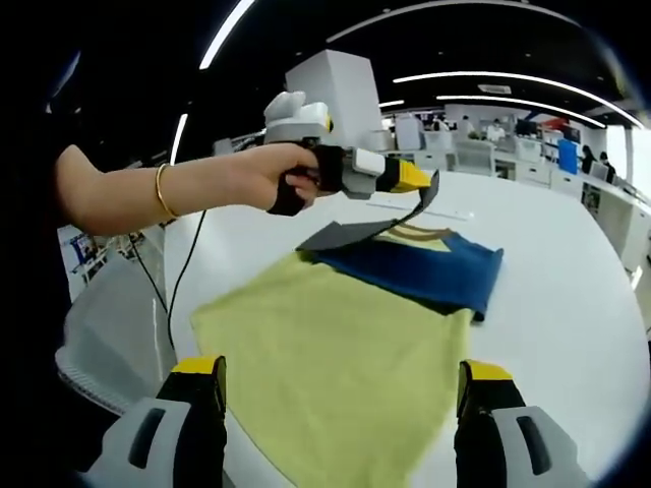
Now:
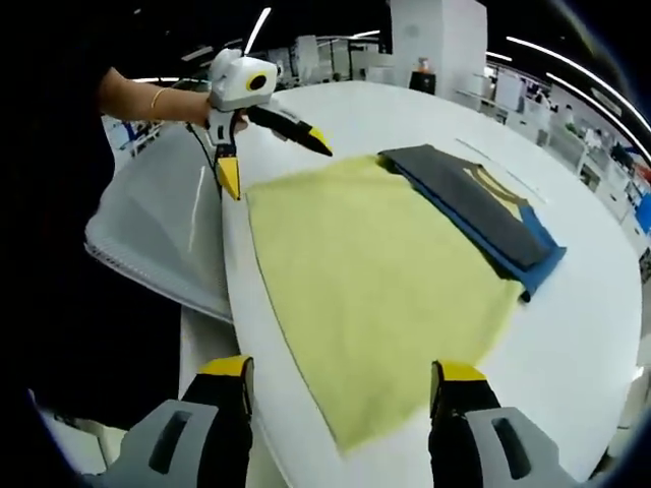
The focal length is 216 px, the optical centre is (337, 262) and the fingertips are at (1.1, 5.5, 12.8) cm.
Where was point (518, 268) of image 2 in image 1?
[460, 297]
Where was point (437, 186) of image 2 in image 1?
[358, 260]
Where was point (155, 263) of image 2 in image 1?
[122, 395]
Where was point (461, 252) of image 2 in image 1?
[398, 310]
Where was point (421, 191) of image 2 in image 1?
[344, 271]
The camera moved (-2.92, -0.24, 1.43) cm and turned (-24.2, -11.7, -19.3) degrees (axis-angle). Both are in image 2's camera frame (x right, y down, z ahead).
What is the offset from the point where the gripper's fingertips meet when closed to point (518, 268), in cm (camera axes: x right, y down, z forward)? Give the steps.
Same point in image 1: (460, 297)
Lens distortion: too large to triangulate
Depth by eye ≈ 18.7 cm
Right of the camera ≈ 21.0 cm
Down from the camera ≈ 0.8 cm
Offset = (right, down, depth) - fingertips = (21.0, 0.8, 18.7) - (1.1, 5.5, 12.8) = (19.9, -4.7, 5.9) cm
Between the fingers? no
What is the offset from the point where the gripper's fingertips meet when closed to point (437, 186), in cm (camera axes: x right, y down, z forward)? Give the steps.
Same point in image 1: (358, 260)
Lens distortion: too large to triangulate
Depth by eye ≈ 28.6 cm
Right of the camera ≈ 15.0 cm
Down from the camera ≈ -11.4 cm
Offset = (right, down, depth) - fingertips = (15.0, -11.4, 28.6) - (1.1, 5.5, 12.8) = (13.9, -16.9, 15.8) cm
Between the fingers? no
